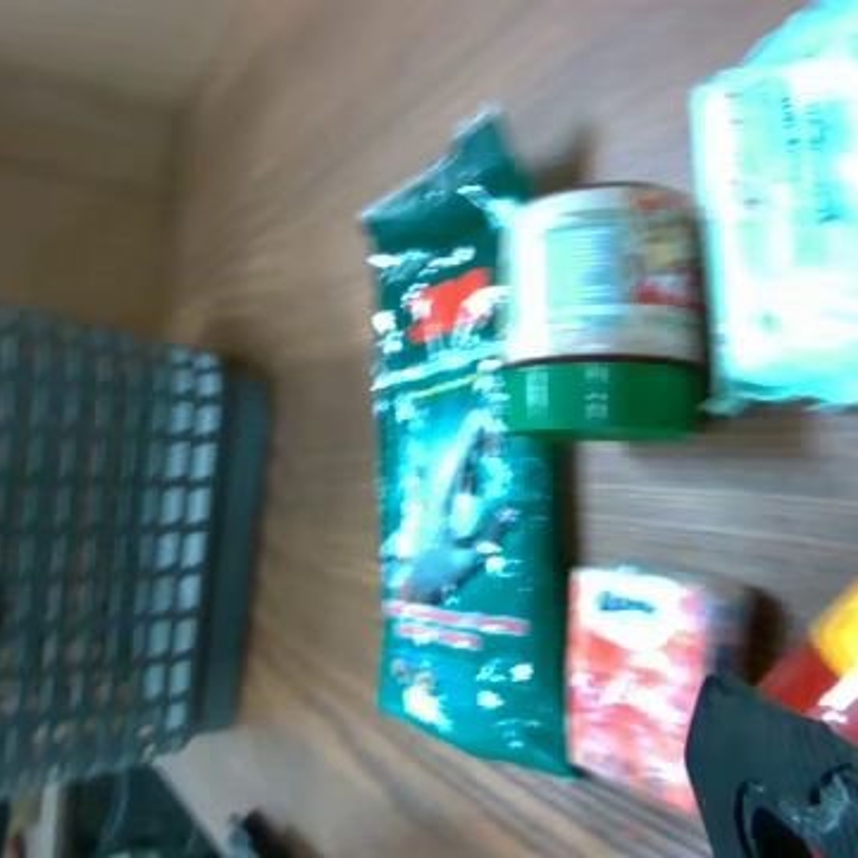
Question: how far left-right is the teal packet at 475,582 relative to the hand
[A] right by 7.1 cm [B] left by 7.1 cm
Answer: [A] right by 7.1 cm

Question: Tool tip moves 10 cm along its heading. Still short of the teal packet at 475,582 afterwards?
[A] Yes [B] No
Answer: [A] Yes

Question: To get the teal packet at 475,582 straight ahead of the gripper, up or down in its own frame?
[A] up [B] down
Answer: [B] down

